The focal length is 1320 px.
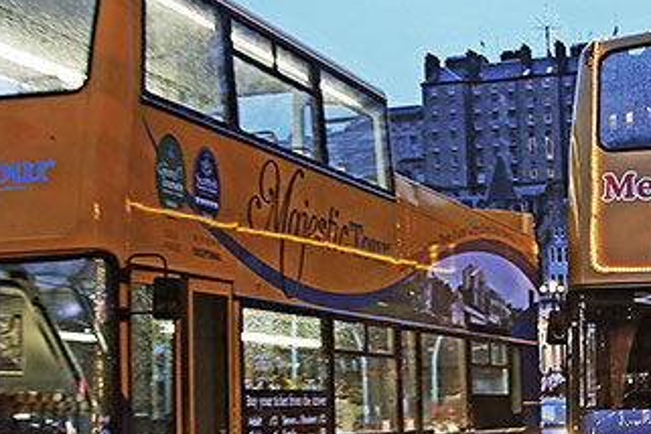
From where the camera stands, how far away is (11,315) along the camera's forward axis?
26.4 feet

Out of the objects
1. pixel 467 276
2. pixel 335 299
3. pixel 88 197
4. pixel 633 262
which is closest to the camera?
pixel 88 197

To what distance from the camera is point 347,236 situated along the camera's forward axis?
11.9m

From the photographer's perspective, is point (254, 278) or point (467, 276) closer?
point (254, 278)

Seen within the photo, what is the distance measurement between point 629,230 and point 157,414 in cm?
370

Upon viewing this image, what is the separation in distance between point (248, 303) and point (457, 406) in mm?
5109

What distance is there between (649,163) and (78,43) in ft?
14.0

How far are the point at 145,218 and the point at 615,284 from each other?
11.3 feet

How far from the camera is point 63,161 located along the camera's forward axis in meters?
8.16

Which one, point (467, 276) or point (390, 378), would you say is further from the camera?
point (467, 276)

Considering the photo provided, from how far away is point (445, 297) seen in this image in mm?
14328

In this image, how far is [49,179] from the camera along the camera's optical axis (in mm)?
8155

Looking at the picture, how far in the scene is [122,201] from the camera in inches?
326

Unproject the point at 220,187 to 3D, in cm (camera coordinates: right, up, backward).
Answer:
(-77, 21, -968)

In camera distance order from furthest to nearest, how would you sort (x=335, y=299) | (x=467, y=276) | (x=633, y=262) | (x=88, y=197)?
(x=467, y=276) > (x=335, y=299) > (x=633, y=262) > (x=88, y=197)

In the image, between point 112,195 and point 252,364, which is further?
point 252,364

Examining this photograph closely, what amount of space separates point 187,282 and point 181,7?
6.35ft

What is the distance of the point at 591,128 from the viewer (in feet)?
32.6

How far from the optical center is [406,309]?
1312 centimetres

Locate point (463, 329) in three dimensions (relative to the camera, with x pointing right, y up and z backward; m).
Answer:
(1.55, -1.26, -14.76)

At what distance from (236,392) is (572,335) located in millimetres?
2510

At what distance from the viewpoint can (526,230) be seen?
17.9 m

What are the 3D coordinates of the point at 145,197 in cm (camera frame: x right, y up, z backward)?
(-116, 12, -855)
